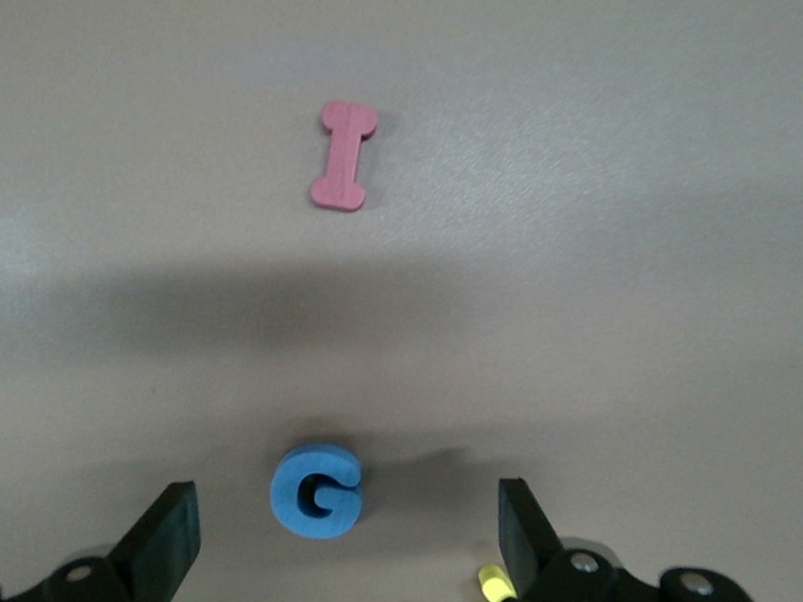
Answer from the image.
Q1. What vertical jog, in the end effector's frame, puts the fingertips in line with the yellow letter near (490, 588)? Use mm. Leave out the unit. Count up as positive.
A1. -40

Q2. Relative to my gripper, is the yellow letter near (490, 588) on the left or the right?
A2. right

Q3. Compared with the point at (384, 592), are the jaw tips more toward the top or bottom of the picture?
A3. top

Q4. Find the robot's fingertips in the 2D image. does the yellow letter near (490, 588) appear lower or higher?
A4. lower

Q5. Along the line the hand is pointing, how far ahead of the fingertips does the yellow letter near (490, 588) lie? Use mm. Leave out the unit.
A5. 6

